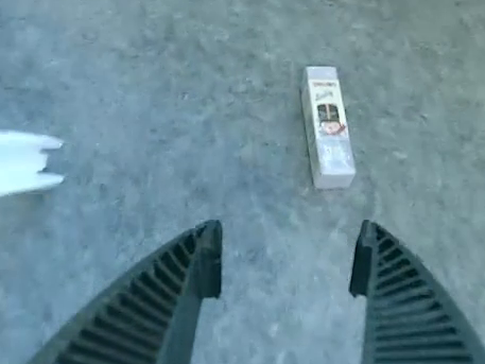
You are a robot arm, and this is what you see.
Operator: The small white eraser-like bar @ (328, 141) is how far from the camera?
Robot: Looks like 22.2 cm.
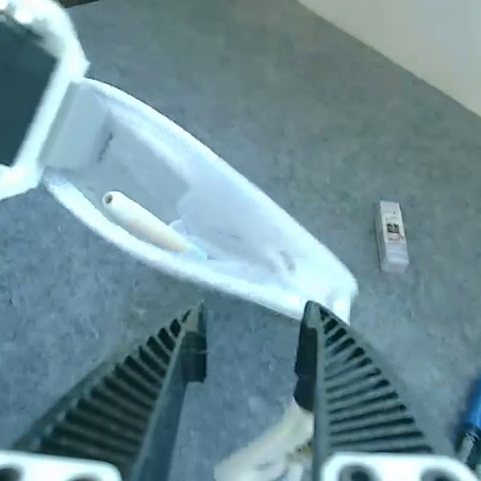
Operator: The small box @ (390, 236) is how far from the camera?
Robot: Looks like 35.9 cm.
